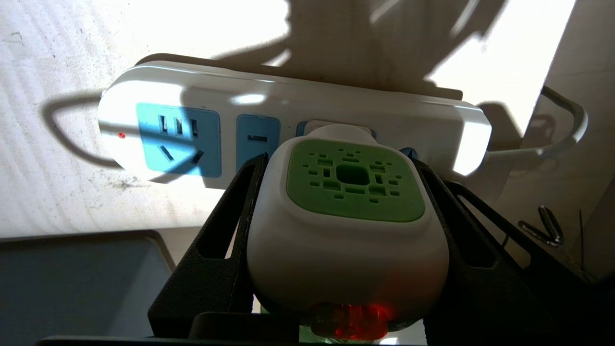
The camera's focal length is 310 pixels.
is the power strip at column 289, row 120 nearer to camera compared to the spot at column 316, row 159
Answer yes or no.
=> No
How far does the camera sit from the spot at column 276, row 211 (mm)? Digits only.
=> 77
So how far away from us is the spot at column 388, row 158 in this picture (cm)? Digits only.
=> 9.5
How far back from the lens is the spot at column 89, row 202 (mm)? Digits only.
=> 192
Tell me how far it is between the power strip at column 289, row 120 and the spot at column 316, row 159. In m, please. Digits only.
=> 0.043
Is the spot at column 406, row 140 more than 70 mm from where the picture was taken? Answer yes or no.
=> Yes
